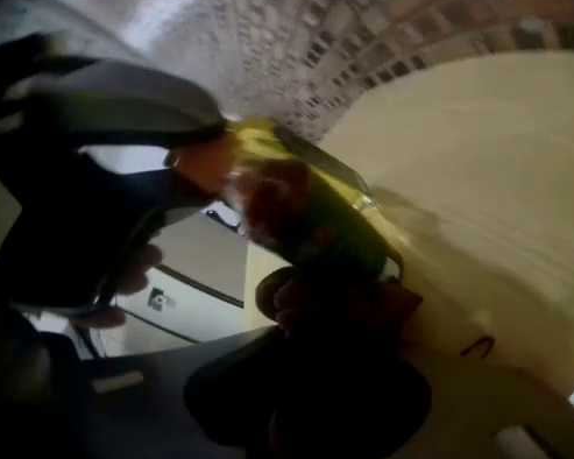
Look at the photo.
| farther from camera (the spot at (430, 209) vs the dark reddish cloth at (341, 297)) | The spot at (430, 209) |
| the spot at (444, 211) vs the spot at (292, 120) nearer | The spot at (444, 211) |
| deeper object, the spot at (427, 205) vs the spot at (431, 259) | The spot at (427, 205) |
| Euclidean distance the dark reddish cloth at (341, 297) to the spot at (292, 120) | 153.0 cm |
| depth of the spot at (395, 145) | 20.7 cm |
| point-to-point distance the spot at (431, 259)–the spot at (427, 205) | 5.3 cm |
| measured depth of the spot at (277, 94) | 99.5 cm |
